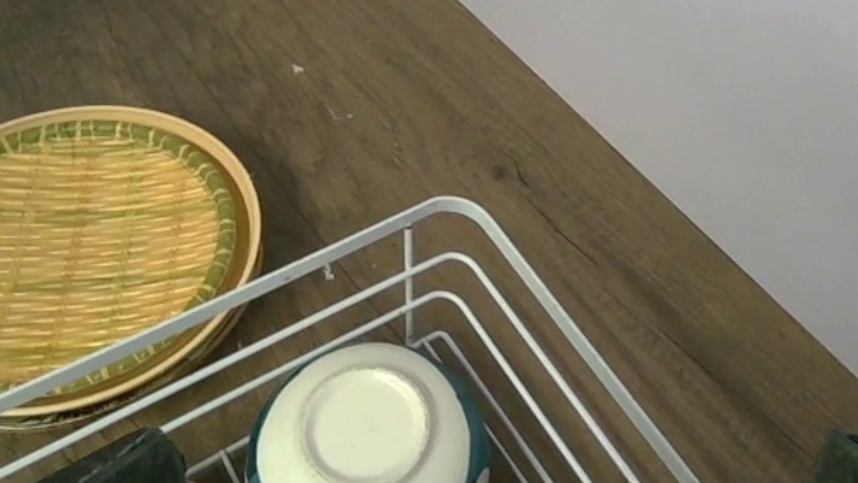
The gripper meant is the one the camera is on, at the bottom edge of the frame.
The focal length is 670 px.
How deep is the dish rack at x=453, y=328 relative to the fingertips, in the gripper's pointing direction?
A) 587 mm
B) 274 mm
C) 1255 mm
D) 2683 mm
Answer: B
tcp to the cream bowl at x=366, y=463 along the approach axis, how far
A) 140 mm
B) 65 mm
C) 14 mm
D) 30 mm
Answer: A
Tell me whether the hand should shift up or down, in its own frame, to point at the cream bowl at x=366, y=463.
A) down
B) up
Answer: A
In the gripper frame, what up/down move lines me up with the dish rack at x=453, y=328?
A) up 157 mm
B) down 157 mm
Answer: B
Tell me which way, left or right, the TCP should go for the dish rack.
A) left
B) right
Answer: A
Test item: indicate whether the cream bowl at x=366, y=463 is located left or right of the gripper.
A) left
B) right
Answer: A
